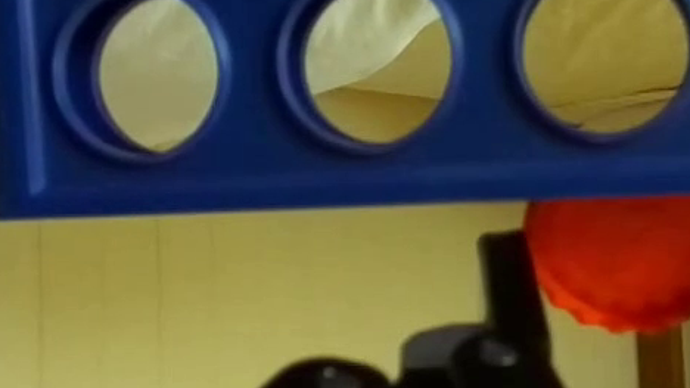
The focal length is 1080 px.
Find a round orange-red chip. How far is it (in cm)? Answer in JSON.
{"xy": [631, 255], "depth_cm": 15.7}
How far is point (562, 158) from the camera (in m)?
0.155
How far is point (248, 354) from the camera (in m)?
1.555
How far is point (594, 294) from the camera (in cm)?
15.6
